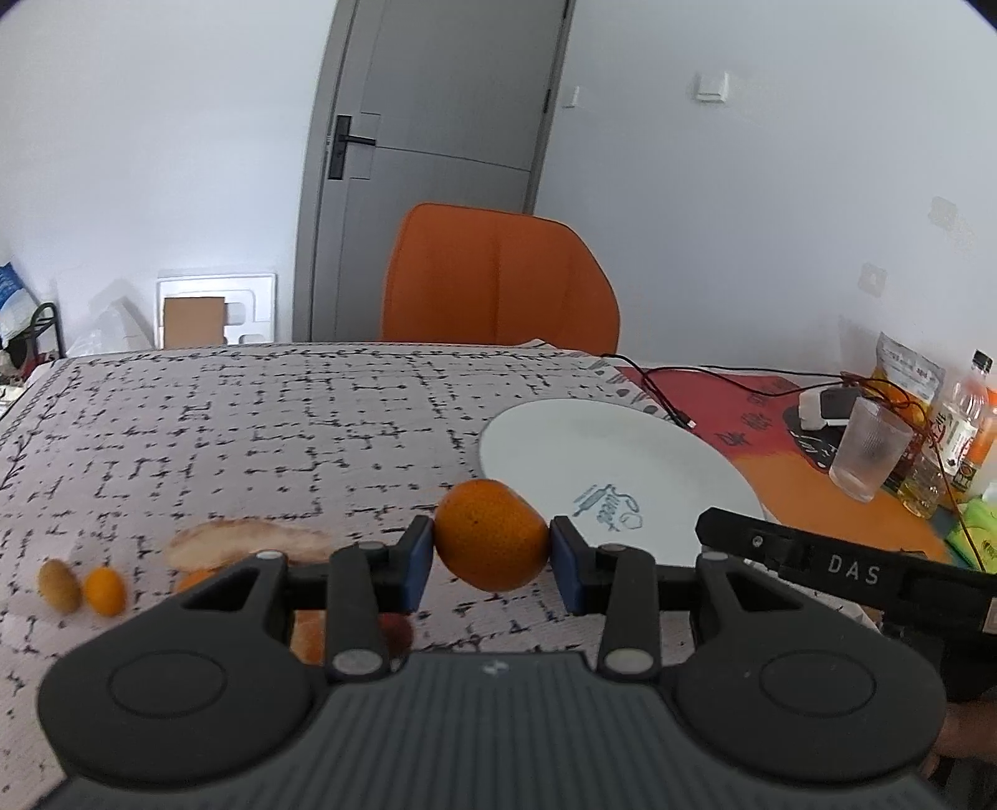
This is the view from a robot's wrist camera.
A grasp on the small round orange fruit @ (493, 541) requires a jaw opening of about four centimetres.
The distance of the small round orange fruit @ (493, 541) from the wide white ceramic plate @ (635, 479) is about twenty-five centimetres.
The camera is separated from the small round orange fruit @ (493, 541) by thirteen centimetres.
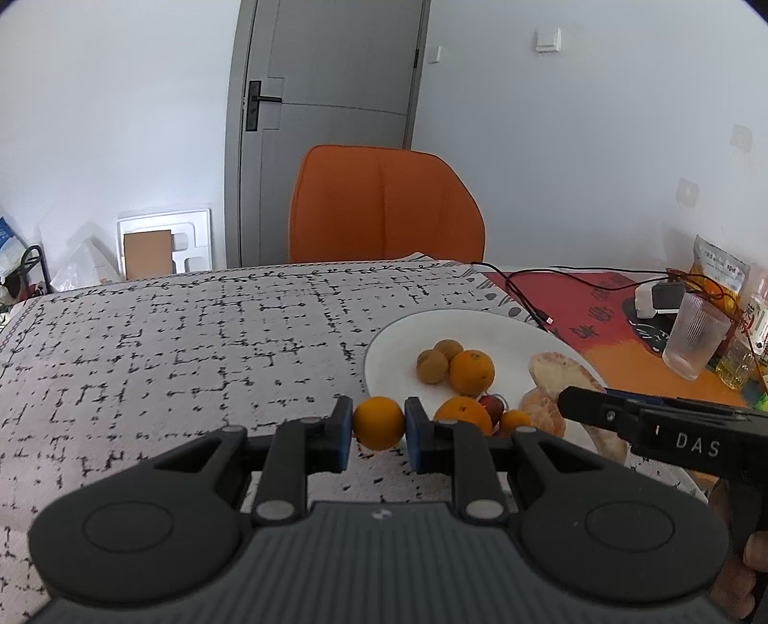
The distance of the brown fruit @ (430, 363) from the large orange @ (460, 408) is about seven centimetres.
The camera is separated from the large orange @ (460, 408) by twenty-two centimetres.
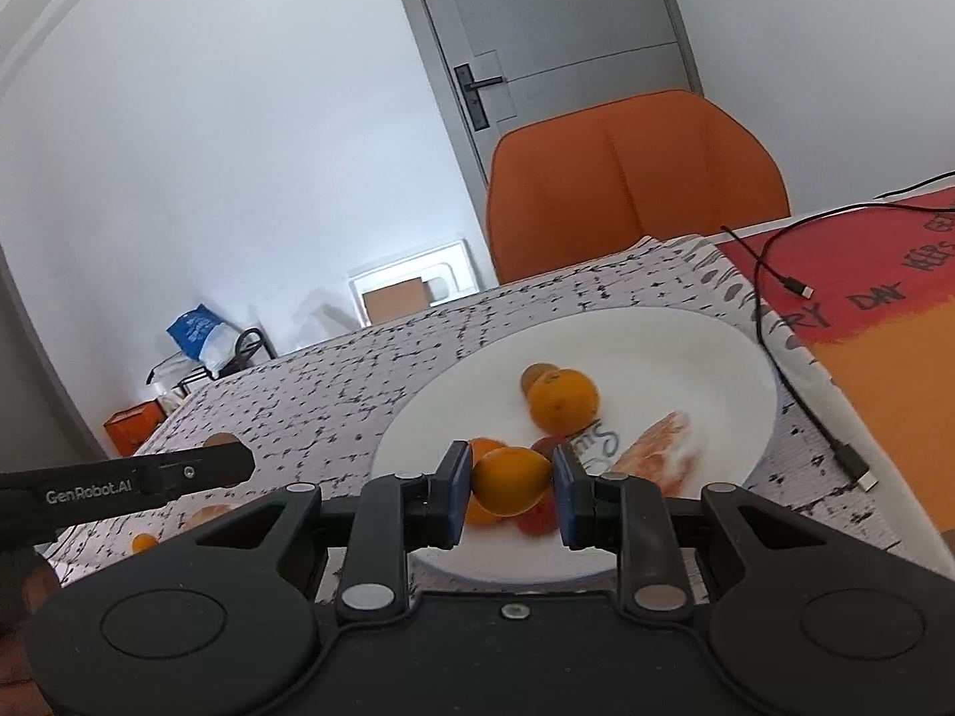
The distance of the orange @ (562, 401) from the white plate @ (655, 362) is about six centimetres.
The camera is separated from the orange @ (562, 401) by twenty-six centimetres.
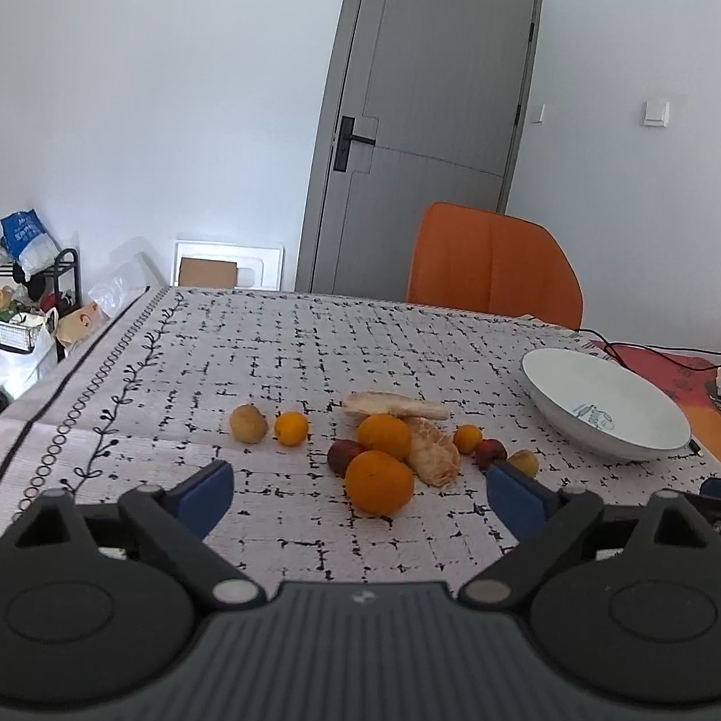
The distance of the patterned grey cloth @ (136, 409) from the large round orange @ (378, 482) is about nineteen centimetres.
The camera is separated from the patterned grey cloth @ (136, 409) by thirty centimetres.
